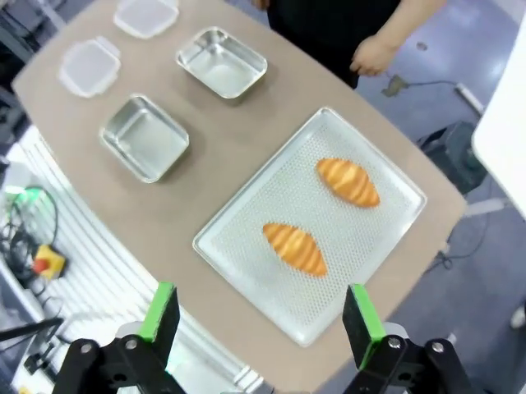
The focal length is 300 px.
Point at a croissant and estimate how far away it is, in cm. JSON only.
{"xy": [294, 245], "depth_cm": 52.5}
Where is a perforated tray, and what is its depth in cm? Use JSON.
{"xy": [355, 237], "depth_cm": 57.5}
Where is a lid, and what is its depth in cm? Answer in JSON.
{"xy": [143, 18], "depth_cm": 65.5}
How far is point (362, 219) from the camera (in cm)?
58.0
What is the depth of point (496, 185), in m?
1.466
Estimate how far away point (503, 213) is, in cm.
148.7
